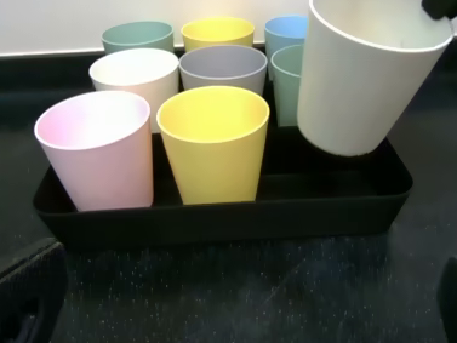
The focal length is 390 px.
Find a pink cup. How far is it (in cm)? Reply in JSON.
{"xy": [91, 130], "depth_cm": 29.9}
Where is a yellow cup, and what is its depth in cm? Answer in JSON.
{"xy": [212, 118], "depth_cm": 30.2}
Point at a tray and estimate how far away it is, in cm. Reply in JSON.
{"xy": [304, 201], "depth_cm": 26.2}
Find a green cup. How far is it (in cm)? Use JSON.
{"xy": [287, 57], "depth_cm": 37.4}
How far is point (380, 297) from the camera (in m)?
0.25
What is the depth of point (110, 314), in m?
0.24
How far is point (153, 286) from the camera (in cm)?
26.1
